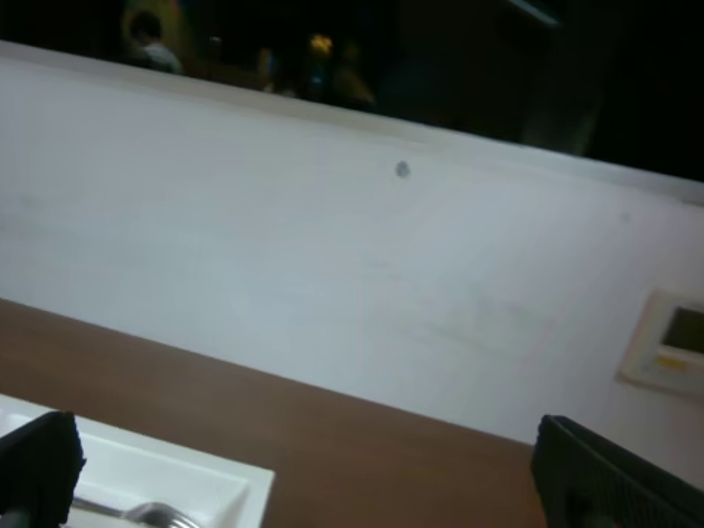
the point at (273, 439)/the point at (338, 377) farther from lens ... The point at (338, 377)
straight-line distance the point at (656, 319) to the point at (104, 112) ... 78.2 centimetres
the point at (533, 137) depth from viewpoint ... 61.1 centimetres
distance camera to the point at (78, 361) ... 60.4 centimetres
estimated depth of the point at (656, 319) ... 64.2 centimetres
